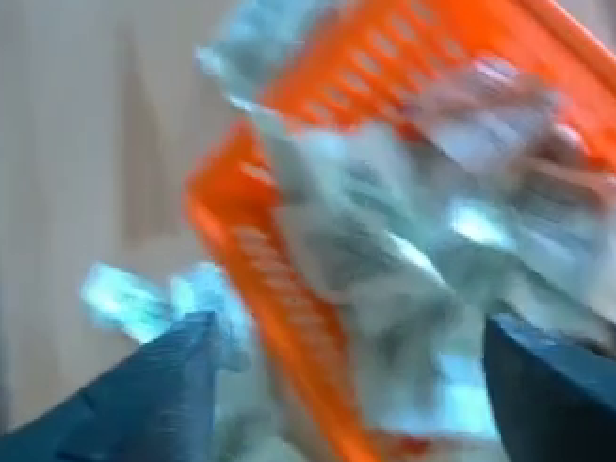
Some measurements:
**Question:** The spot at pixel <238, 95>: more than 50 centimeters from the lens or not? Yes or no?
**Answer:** no

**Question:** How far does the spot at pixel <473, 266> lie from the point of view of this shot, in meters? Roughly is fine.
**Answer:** Maybe 0.17 meters.

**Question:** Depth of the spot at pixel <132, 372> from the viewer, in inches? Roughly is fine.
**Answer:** Looks like 3 inches.

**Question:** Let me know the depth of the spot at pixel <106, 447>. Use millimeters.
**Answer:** The spot at pixel <106, 447> sits about 62 millimeters away.

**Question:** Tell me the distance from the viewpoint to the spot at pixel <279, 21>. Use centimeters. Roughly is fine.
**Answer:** Around 25 centimeters.

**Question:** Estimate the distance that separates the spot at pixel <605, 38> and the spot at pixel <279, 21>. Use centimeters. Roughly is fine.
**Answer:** Best guess: 12 centimeters.

